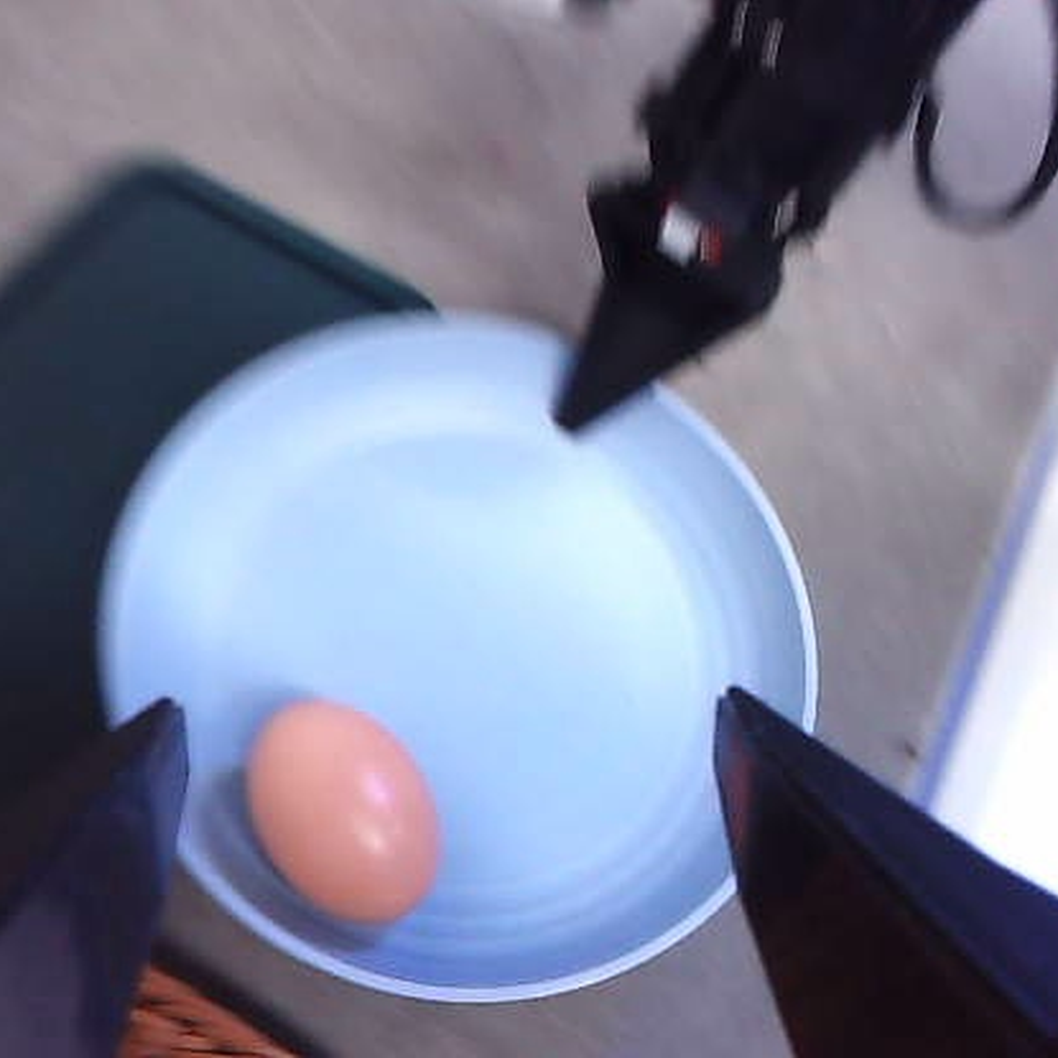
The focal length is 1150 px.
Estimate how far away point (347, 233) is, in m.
0.483
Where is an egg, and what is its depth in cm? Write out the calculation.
Position in the image: (342, 809)
Endpoints: (278, 715), (407, 908)
Span in pixels = sqrt((407 - 278)^2 + (908 - 715)^2) = 232 px
True span: about 6.0 cm
Distance = focal length * true span / span in pixels = 1150 * 6.0 / 232 = 29.7 cm
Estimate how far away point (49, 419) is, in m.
0.418
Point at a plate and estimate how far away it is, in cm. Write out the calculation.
Position in the image: (370, 529)
Endpoints: (299, 958), (562, 431)
Span in pixels = sqrt((562 - 299)^2 + (958 - 431)^2) = 589 px
True span: about 18.2 cm
Distance = focal length * true span / span in pixels = 1150 * 18.2 / 589 = 35.5 cm
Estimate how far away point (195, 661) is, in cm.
34.8
